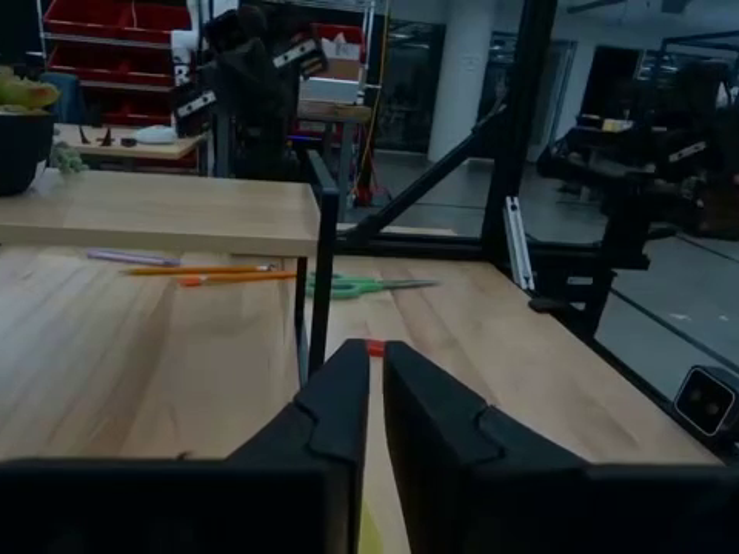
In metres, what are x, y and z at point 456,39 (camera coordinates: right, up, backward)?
(0.784, 2.169, -4.598)

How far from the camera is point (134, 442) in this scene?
13.03 inches

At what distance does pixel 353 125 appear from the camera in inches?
98.90

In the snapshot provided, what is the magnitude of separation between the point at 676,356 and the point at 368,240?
2.355m

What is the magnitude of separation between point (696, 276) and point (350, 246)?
3912 millimetres

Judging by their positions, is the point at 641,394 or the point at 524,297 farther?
the point at 524,297

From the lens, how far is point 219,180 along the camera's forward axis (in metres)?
0.466

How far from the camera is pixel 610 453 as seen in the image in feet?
1.281

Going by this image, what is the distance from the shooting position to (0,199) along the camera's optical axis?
1.091 ft

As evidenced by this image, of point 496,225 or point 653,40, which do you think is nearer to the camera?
point 496,225

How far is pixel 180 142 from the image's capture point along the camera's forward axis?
2292mm

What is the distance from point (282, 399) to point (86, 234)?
195mm

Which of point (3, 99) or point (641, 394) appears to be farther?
point (641, 394)

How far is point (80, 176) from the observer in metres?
0.428

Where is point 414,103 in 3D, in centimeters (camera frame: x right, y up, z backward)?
(41.8, 162.9, -473.0)

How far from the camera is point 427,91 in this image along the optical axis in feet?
15.455

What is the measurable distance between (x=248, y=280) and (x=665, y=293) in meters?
3.458

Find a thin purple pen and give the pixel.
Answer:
(134,257)
